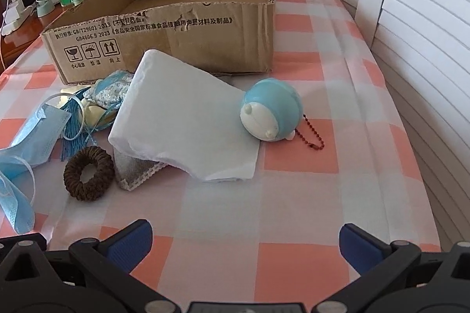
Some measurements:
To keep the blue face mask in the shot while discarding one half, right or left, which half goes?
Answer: Right
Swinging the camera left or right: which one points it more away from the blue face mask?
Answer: Right
